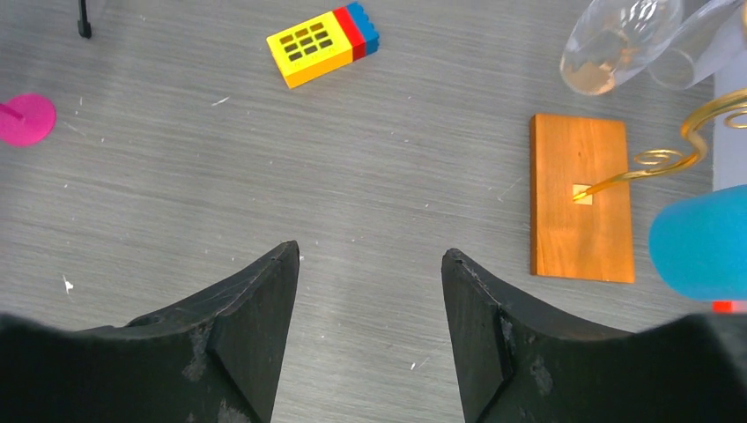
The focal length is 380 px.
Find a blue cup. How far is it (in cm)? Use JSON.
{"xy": [698, 228], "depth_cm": 25.8}
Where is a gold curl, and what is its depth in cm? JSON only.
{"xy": [693, 138], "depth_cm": 31.3}
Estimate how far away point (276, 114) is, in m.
0.511
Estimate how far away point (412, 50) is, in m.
0.539
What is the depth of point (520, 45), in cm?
54.5
